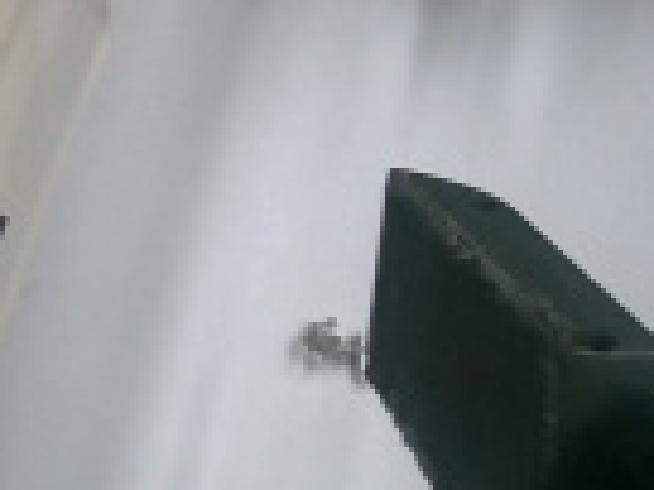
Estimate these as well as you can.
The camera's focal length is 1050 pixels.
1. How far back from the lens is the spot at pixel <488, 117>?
41.8 cm
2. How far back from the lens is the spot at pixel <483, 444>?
8.8 cm
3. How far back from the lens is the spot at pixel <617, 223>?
40.7 cm
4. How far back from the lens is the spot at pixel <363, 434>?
35.0 cm
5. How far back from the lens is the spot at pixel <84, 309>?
34.9 cm
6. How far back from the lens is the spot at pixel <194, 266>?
36.5 cm
